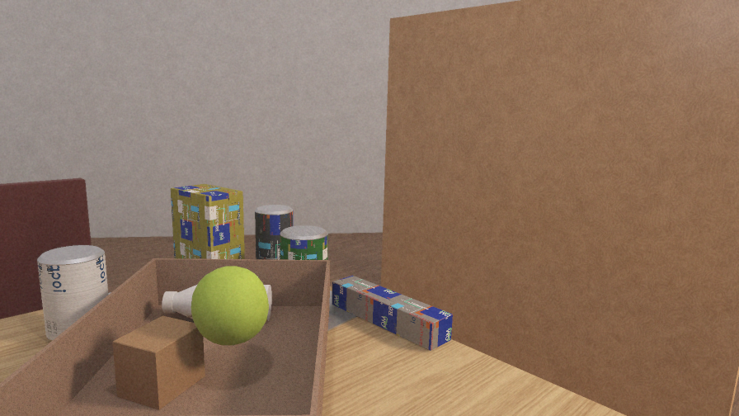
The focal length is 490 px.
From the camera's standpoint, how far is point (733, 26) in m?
0.68

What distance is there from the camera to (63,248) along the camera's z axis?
25.46 inches

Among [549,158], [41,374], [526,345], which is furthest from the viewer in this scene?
[526,345]

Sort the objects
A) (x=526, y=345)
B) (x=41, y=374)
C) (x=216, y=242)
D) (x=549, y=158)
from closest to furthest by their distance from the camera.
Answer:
(x=41, y=374) < (x=216, y=242) < (x=549, y=158) < (x=526, y=345)

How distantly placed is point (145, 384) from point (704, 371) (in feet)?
2.59

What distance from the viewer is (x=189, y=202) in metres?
0.76

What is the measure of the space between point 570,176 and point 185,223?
658 millimetres

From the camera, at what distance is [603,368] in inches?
34.28

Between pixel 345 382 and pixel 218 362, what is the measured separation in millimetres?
154

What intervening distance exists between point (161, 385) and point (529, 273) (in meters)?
0.70

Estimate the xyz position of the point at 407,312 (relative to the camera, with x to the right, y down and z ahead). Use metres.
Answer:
(0.050, 0.138, 0.650)

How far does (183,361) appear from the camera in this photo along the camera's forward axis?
514 mm

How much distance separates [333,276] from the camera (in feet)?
9.68

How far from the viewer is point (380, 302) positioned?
68.3 centimetres

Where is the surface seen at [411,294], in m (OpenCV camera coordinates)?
(0.100, 0.208, 1.185)

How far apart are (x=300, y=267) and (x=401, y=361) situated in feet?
0.71

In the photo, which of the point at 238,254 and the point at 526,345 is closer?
the point at 238,254

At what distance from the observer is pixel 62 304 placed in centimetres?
60.5

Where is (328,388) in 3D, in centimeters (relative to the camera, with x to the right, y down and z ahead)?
(-4.5, 19.9, 54.4)

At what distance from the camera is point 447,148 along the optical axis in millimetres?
1054

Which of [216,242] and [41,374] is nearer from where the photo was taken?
[41,374]

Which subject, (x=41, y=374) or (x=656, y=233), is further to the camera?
(x=656, y=233)

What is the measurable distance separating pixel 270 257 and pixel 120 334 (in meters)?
0.29
